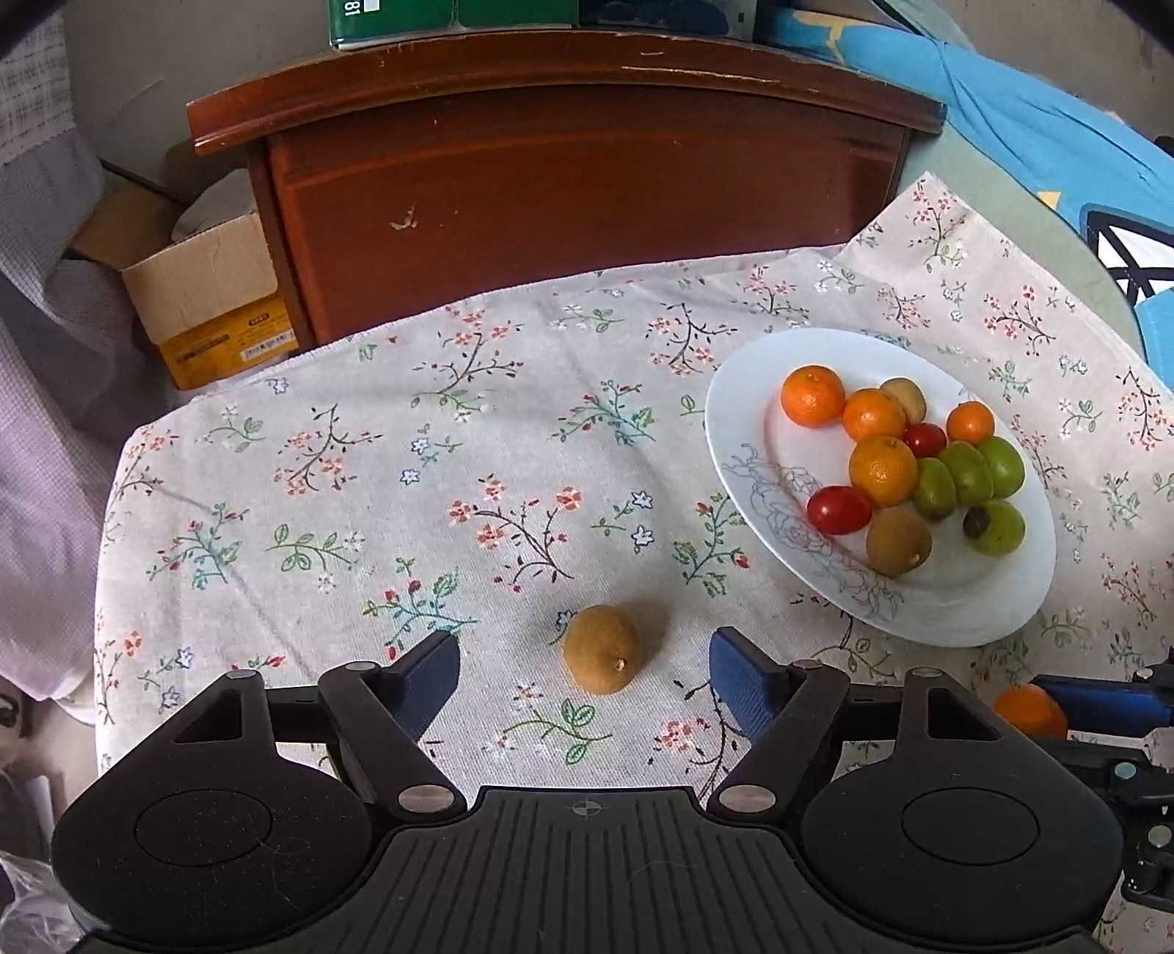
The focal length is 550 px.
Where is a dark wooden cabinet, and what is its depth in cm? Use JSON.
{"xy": [573, 191], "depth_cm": 27.1}
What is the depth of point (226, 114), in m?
0.152
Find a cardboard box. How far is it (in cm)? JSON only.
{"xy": [205, 293], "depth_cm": 31.5}
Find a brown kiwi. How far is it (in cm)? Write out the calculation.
Location: (602, 649)
Edge pixels: (584, 609), (622, 690)
Size in the image = √((622 − 584)² + (690 − 609)²) = 89 px
Actual size ≈ 2.9 cm
Depth = focal length × actual size ÷ size in the image = 550 × 2.9 ÷ 89 = 17.9 cm
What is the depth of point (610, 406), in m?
0.267
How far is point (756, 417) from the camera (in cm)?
25.3
